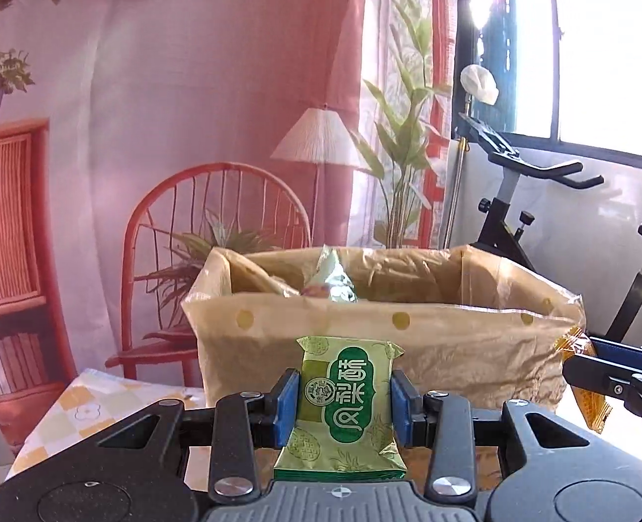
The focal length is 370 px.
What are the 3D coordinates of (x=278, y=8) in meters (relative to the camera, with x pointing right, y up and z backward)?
(-0.092, 0.513, -0.620)

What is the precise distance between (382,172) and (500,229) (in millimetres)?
564

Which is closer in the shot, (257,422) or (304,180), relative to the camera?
(257,422)

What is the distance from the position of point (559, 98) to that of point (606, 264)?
0.77 metres

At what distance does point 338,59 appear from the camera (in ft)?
2.42

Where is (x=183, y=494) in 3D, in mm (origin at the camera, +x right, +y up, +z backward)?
(-26, -41, -53)

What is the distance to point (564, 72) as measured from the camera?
4.012 ft

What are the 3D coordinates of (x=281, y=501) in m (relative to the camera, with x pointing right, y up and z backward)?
(-0.007, -0.042, -0.055)

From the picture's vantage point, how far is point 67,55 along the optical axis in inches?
16.49

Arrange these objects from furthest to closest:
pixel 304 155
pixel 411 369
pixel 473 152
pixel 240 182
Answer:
pixel 473 152 > pixel 304 155 > pixel 240 182 > pixel 411 369

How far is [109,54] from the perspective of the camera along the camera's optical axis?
0.47 meters

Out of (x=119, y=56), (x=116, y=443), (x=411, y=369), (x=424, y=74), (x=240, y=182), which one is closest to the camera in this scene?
(x=116, y=443)

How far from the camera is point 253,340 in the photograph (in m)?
0.20

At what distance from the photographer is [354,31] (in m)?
0.74

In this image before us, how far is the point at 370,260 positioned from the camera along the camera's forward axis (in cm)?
40.4

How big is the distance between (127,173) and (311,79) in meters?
0.41

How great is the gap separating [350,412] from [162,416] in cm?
7.0

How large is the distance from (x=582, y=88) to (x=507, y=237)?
82.2cm

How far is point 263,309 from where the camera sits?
201 mm

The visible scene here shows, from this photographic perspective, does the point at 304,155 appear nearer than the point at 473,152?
Yes

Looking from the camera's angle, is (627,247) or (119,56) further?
(627,247)

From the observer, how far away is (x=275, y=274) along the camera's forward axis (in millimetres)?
390

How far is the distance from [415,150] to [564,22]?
3.831ft
